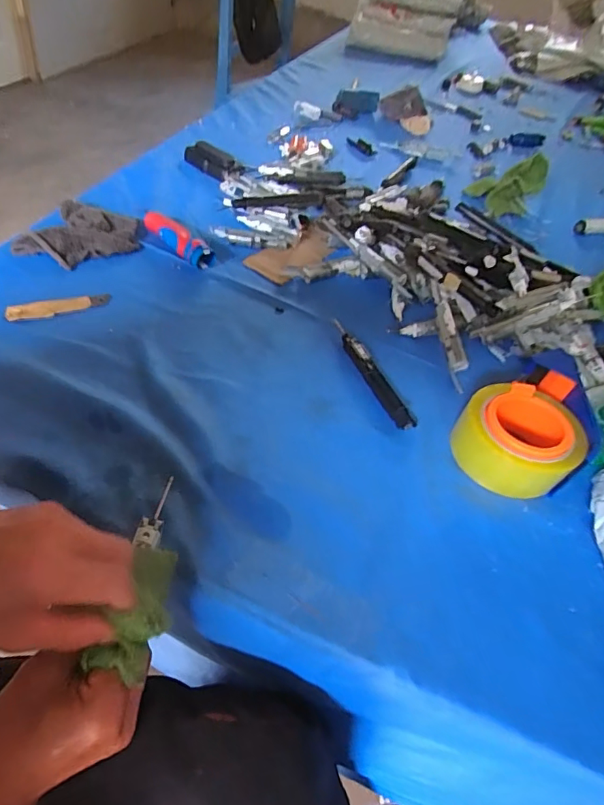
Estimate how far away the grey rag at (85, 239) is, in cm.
63.6
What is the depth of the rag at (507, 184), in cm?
81.3
